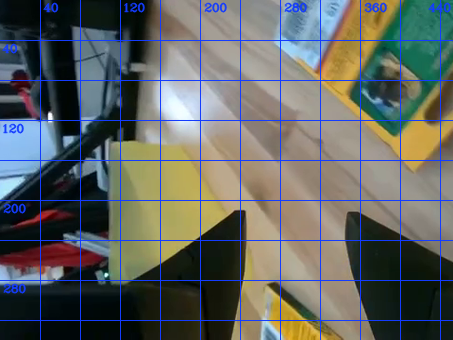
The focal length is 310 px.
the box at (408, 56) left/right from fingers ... 4.7 cm to the right
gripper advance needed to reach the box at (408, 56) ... 3.7 cm
